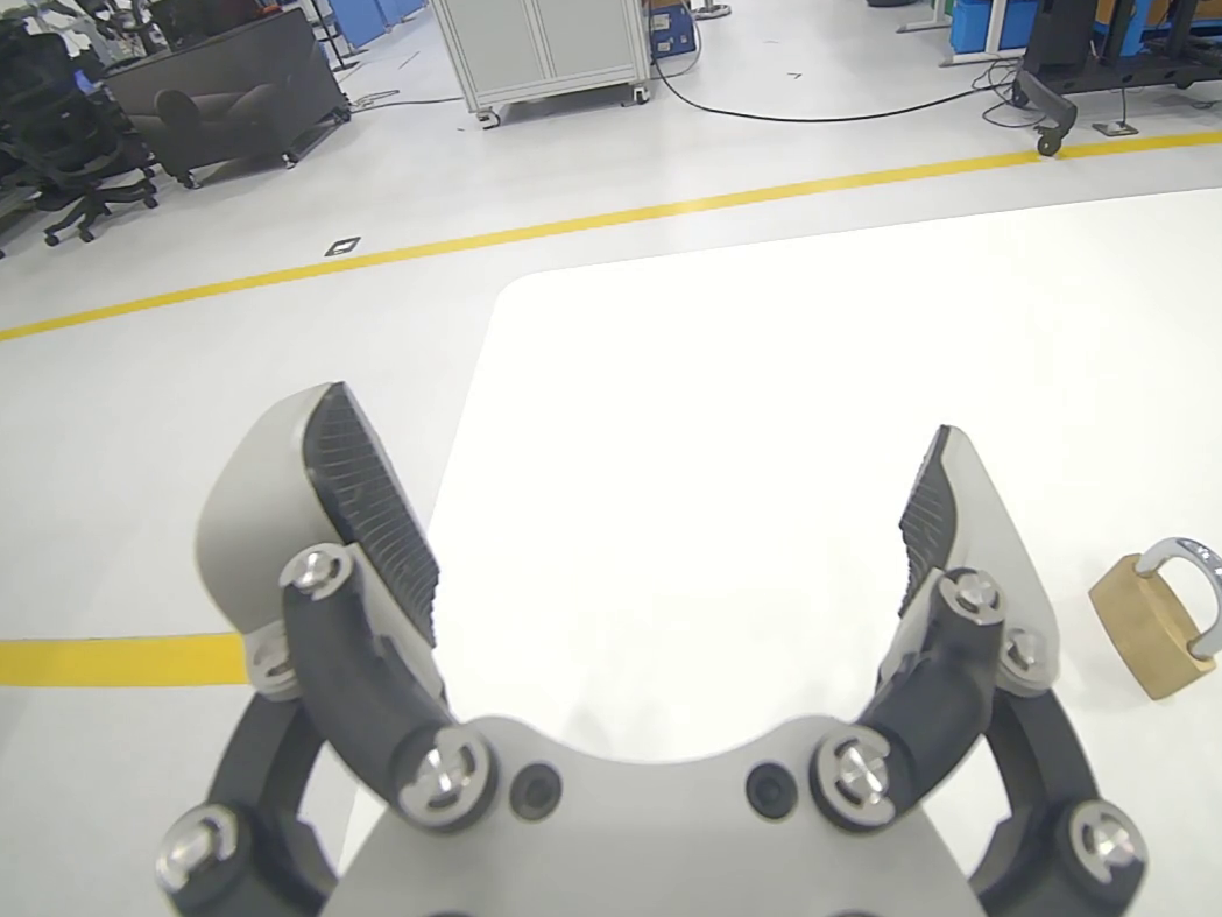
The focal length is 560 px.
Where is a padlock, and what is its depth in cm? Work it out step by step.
Pixel: (1155, 625)
Opposite edges: (1140, 554), (1211, 671)
Apparent size = sqrt((1211 - 1140)^2 + (671 - 554)^2) = 137 px
Physical size ≈ 4.7 cm
Distance = focal length * physical size / apparent size = 560 * 4.7 / 137 = 19.2 cm
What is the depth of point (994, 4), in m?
2.330
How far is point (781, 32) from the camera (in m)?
3.306
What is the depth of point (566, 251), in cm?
185.7
